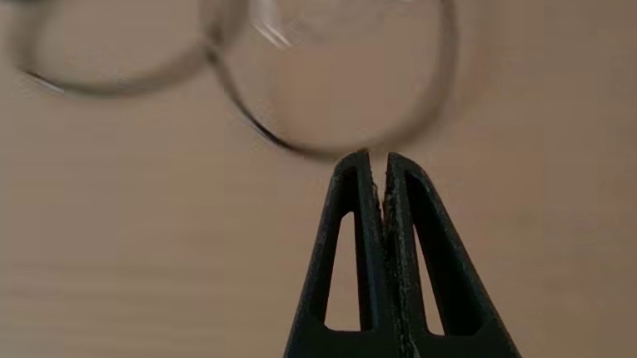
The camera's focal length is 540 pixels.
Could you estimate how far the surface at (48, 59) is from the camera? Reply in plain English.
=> I'd say 50.7 centimeters.
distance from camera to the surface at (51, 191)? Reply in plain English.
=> Somewhere near 41.7 centimeters.
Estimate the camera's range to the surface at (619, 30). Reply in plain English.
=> Its depth is about 40.7 centimeters.
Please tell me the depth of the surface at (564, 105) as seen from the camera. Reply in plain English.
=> Approximately 37.7 centimeters.
